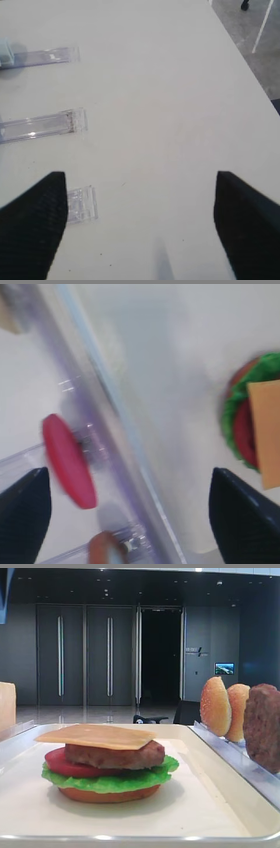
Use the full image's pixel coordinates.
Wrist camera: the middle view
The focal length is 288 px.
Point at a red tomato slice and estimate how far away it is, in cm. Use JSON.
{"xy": [68, 460], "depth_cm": 21.3}
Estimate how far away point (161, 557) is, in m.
0.306
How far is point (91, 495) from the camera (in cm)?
22.3
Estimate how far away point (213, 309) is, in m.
0.255
